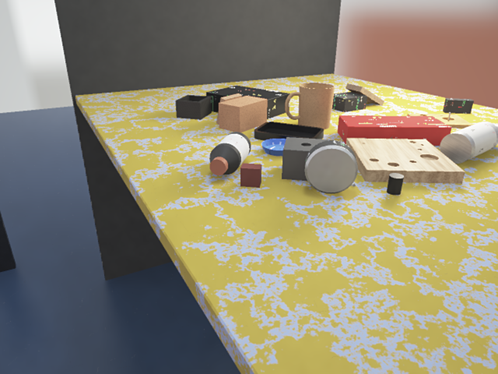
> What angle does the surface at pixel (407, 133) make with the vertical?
about 0 deg
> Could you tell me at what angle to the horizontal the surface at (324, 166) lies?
about 90 deg
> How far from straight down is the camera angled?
about 65 deg
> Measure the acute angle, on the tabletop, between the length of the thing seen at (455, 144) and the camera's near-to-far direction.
about 51 deg
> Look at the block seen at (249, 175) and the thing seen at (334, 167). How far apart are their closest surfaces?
about 75 millimeters
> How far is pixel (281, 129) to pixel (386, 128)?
about 253 millimeters
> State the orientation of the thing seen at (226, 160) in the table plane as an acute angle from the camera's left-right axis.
about 75 deg
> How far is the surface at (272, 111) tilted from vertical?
about 0 deg
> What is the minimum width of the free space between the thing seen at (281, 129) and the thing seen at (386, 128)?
about 41 millimeters
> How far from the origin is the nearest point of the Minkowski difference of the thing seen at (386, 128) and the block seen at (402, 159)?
about 19 millimeters
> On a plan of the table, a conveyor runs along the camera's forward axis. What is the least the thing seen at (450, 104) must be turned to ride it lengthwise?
about 82 deg
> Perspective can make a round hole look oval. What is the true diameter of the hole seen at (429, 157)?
about 34 millimeters
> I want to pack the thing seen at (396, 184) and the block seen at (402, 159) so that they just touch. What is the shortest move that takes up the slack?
about 32 millimeters
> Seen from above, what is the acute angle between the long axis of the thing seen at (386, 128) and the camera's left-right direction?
about 0 deg
